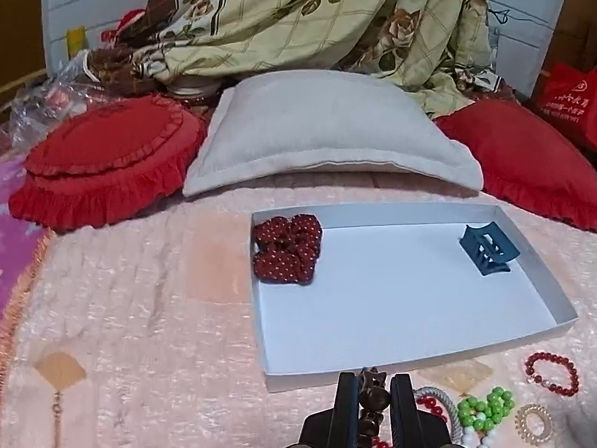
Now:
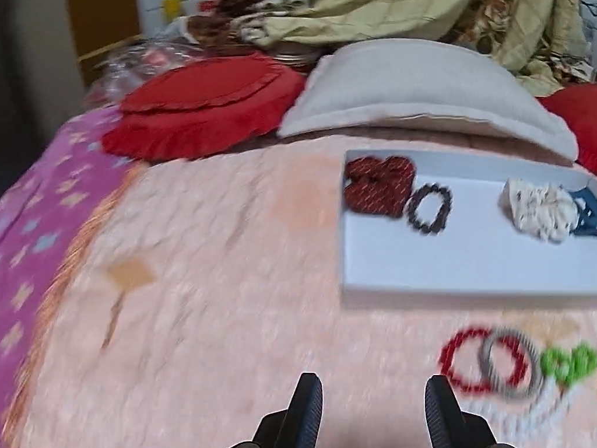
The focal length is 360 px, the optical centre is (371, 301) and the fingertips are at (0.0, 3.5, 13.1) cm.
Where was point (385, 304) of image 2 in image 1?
[306, 383]
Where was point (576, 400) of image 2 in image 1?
[495, 442]
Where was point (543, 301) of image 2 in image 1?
[455, 355]
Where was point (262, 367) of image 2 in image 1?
out of view
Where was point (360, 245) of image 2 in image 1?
[274, 317]
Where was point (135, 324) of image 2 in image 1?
[79, 425]
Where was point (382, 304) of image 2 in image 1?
[303, 383]
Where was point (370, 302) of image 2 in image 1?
[292, 383]
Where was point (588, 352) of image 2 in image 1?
[503, 395]
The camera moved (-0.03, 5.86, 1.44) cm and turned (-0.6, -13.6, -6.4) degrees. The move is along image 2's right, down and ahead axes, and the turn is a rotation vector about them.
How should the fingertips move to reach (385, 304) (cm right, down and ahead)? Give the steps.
Same point in image 1: (306, 383)
Lens distortion: small
With the camera's turn undone = (306, 383) rotated by (0.6, 13.6, 6.4) degrees = (384, 375)
Shift in y = 375 - 304 = 71 px
Pixels from centre = 375 - 301 = 74 px
Depth = (focal length * move down - pixels from centre * move ahead) / shift = (360 * 5.86 - 74 * 1.44) / 71 = (2109.6 - 106.56) / 71 = 2003.04 / 71 = 28.2 cm
Right of the camera = (x - centre x) * depth / focal length = (385 - 371) * 28.2 / 360 = 1.1 cm
Down from the camera = (y - centre y) * depth / focal length = (304 - 301) * 28.2 / 360 = 0.2 cm
From the fingertips = (right, down, depth) - fingertips = (1.1, 0.2, 28.2) - (0.0, 3.5, 13.1) = (1.1, -3.3, 15.1) cm
Between the fingers? no
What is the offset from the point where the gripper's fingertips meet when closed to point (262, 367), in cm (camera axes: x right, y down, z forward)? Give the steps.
Same point in image 1: out of view, so can't triangulate
Estimated depth ≈ 24.7 cm
Right of the camera ≈ -7.8 cm
Down from the camera ≈ 4.8 cm
From the fingertips = (right, down, depth) - fingertips = (-7.8, 4.8, 24.7) - (0.0, 3.5, 13.1) = (-7.8, 1.3, 11.6) cm
Between the fingers? no
